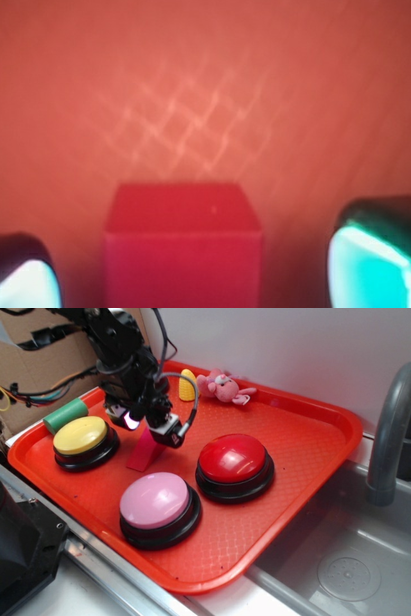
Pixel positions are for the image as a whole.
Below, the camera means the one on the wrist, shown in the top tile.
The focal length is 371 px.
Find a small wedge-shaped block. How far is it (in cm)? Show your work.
Location: (182, 282)
Edge pixels: (104, 284), (259, 284)
Span in pixels = 259 − 104 = 155 px
Real span ≈ 2.8 cm
Distance from the camera = focal length × real span ÷ span in pixels = 371 × 2.8 ÷ 155 = 6.7 cm
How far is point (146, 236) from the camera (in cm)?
6.4
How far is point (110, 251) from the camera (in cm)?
6.4
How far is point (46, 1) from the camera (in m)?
0.104
